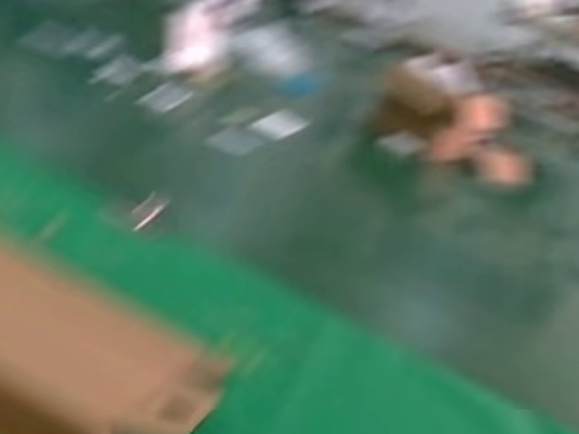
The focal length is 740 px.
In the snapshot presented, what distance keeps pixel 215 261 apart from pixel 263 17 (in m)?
5.308

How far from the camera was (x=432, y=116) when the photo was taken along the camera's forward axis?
4193 millimetres

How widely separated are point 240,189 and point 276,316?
2318 mm

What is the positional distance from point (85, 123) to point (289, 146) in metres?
1.092

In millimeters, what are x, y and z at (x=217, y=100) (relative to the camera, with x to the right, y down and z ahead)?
(-381, -605, 3909)

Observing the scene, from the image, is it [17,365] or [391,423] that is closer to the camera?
[17,365]

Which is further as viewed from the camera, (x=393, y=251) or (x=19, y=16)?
(x=19, y=16)

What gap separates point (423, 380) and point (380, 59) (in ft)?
17.313

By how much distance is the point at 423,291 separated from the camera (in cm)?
288.1

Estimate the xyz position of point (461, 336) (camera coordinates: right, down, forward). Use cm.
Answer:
(59.7, 42.4, 266.7)

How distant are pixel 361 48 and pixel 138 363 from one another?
5481 millimetres

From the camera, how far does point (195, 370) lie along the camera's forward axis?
623mm

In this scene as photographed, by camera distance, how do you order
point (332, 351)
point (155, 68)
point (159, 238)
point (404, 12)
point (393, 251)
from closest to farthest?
point (332, 351) < point (159, 238) < point (393, 251) < point (155, 68) < point (404, 12)

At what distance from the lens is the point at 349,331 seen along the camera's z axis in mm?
790

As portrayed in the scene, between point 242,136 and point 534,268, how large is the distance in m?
1.463

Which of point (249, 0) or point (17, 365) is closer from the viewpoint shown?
point (17, 365)

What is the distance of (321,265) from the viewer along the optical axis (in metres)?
2.767

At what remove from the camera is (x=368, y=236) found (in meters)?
3.142

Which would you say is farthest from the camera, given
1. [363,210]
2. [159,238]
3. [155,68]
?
[155,68]

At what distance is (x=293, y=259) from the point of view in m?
2.714

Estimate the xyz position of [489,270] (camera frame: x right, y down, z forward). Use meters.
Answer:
(0.842, 0.233, 3.263)

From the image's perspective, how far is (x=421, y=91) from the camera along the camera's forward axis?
421.9 cm

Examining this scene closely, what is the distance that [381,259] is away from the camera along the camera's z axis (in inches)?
117.59
